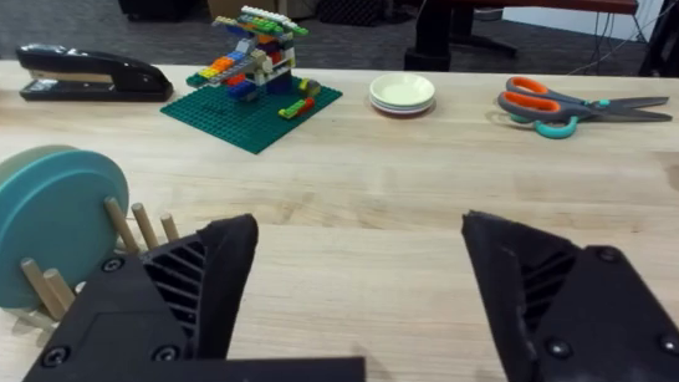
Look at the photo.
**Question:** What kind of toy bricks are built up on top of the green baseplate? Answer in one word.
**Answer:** Lego

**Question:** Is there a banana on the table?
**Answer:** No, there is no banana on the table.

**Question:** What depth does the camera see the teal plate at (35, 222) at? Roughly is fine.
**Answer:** The camera is 29 cm from the teal plate at (35, 222).

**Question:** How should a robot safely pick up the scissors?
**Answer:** It should keep the blades closed and grip them by the handles, with the points facing away from people.

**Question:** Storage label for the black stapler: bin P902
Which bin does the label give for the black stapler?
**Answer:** The label says the black stapler goes in bin P902.

